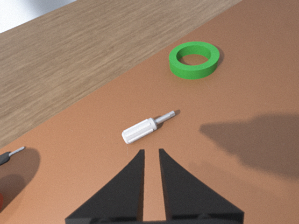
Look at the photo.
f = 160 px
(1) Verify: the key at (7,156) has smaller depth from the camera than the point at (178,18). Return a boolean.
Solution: true
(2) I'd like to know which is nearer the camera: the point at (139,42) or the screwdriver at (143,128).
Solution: screwdriver at (143,128)
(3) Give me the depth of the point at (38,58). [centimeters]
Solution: 222.1
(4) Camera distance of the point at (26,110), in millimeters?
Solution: 1601
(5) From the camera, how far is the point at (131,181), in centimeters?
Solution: 8.5
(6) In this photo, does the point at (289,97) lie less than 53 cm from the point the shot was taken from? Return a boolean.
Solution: true
